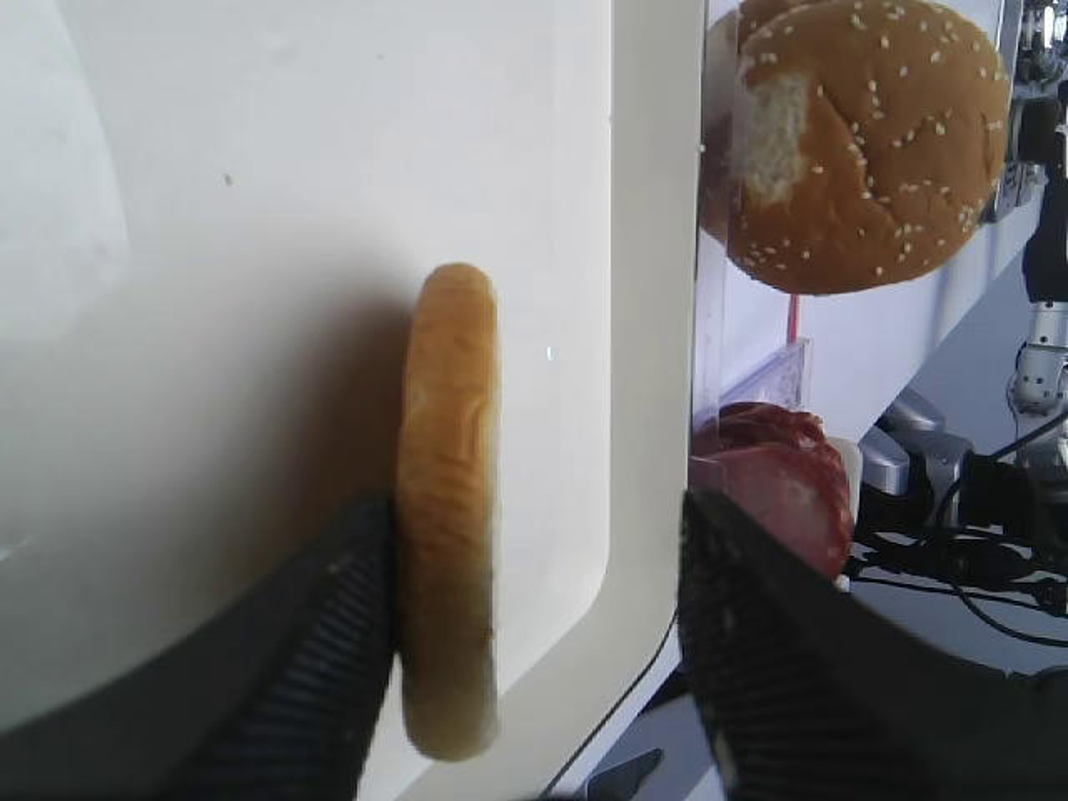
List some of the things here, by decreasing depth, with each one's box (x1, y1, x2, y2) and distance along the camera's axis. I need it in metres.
- red meat: [691, 404, 853, 577], 0.263 m
- sesame seed burger bun: [726, 0, 1011, 294], 0.224 m
- white bowl: [0, 0, 703, 801], 0.139 m
- sesame seed burger bun: [395, 264, 499, 761], 0.117 m

